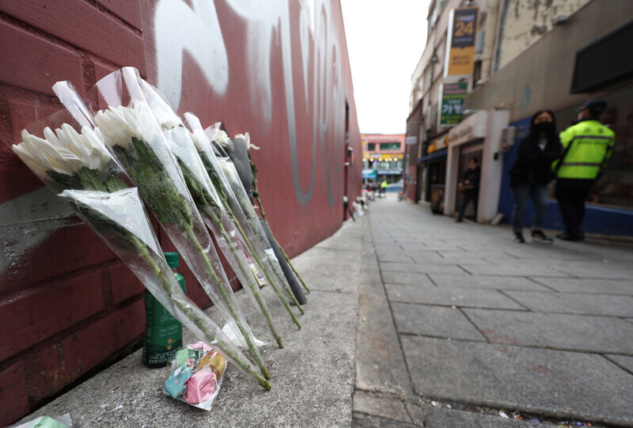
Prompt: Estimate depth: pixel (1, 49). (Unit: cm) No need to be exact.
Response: 78 cm.

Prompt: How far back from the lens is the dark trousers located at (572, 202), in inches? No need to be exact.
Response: 152 in.

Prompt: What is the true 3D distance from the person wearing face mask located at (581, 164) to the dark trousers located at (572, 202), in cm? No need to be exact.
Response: 53 cm.

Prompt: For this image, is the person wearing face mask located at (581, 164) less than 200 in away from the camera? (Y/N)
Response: Y.

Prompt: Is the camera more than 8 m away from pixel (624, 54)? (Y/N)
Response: N.

